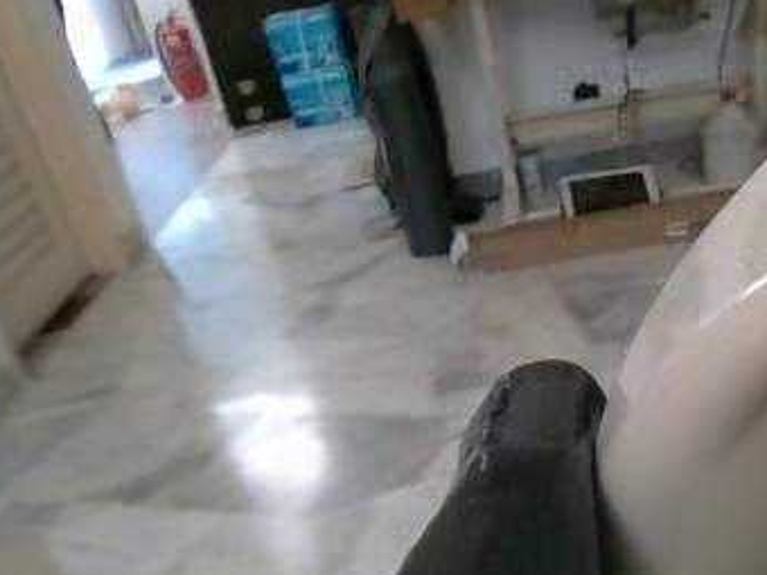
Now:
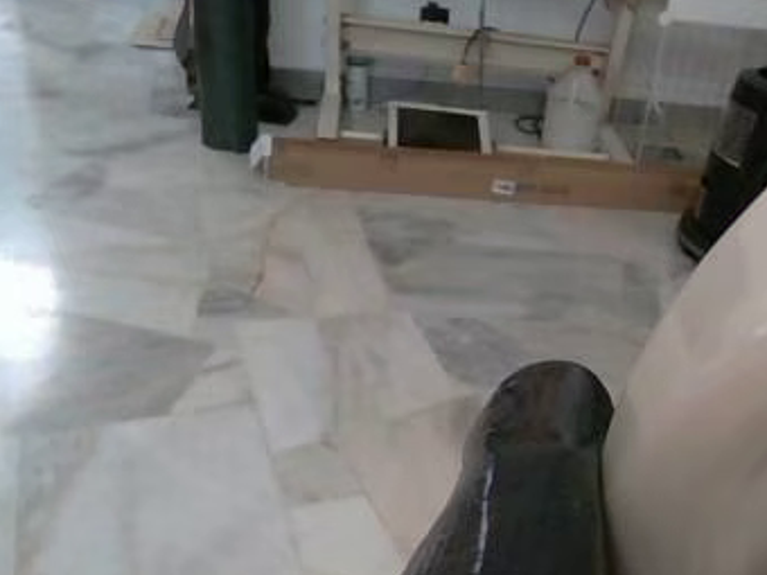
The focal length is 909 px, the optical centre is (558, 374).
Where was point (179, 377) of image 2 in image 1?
[425, 449]
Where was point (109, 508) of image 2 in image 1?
[389, 561]
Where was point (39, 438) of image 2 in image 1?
[327, 516]
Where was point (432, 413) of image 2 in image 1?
hidden
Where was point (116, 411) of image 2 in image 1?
[380, 485]
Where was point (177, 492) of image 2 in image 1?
hidden
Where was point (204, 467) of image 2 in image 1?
hidden
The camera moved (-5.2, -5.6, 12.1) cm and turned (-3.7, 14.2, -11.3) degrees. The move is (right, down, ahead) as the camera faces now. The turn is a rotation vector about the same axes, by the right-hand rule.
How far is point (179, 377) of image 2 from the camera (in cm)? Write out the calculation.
Same point in image 1: (425, 449)
Lens distortion: small
Without the rotation = (425, 449) rotated by (3.7, -14.2, 11.3) degrees = (176, 341)
Shift in y = 341 - 377 = -36 px
Pixels from centre = 341 - 374 = -33 px
Depth = (focal length · move down - pixels from centre · move ahead) / shift = (909 · (-5.6) - (-33) · 12.1) / (-36) = (-5090.4 - (-399.3)) / (-36) = -4691.1 / (-36) = 130.3 cm
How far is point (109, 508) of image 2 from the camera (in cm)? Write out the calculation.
Same point in image 1: (389, 561)
Lens distortion: small
Without the rotation = (389, 561) rotated by (3.7, -14.2, 11.3) degrees = (112, 451)
Shift in y = 451 - 508 = -57 px
Pixels from centre = 451 - 374 = 77 px
Depth = (focal length · move down - pixels from centre · move ahead) / shift = (909 · (-5.6) - 77 · 12.1) / (-57) = (-5090.4 - 931.7) / (-57) = -6022.1 / (-57) = 105.7 cm
